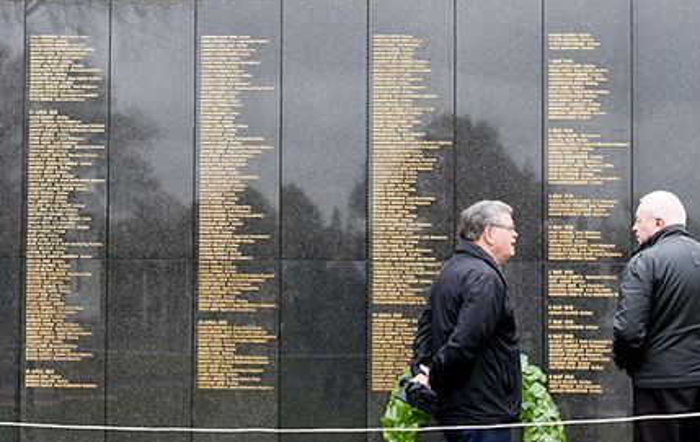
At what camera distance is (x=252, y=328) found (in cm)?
740

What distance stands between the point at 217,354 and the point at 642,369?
351 cm

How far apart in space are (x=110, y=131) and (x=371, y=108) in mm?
2150

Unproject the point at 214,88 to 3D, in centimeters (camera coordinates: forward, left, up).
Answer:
(752, 111, 109)

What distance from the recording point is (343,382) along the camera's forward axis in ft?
24.2

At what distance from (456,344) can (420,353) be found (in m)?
0.48

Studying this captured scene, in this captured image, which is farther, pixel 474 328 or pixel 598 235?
pixel 598 235

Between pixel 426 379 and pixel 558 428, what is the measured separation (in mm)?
2375

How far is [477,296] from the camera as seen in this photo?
4.90 meters

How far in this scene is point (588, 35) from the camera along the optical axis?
24.5ft

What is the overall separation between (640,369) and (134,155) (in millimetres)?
4339

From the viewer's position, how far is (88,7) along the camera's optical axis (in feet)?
24.9

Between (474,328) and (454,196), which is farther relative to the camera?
(454,196)

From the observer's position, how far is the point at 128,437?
7.39 metres

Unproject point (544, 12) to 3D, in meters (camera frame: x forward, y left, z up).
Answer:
(7.50, -1.59, 1.71)

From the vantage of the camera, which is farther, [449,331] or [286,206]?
[286,206]

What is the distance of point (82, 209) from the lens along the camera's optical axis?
7467 mm

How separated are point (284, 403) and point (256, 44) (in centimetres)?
294

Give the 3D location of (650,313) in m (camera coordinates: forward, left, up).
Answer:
(5.14, -1.69, -0.52)

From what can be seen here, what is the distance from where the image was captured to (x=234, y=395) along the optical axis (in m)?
7.37

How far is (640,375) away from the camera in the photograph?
5213 millimetres
